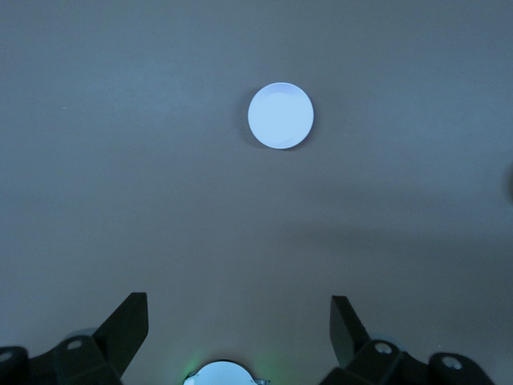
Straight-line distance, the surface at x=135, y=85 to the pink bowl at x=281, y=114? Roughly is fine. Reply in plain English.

Approximately 29 cm.

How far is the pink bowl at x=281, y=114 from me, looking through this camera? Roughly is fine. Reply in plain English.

It's about 61 cm away.

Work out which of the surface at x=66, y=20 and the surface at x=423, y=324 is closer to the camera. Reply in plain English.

The surface at x=66, y=20 sits closer.

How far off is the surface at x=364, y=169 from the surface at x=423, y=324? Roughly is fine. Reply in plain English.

It comes to 38 cm.

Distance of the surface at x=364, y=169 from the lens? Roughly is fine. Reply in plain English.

Looks like 63 cm.

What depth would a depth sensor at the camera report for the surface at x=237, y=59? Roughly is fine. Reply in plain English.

It's about 60 cm away.

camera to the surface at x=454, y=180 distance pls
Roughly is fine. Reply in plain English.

Close to 63 cm.

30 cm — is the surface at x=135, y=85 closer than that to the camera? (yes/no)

No

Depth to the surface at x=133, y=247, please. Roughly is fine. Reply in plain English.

67 cm from the camera.

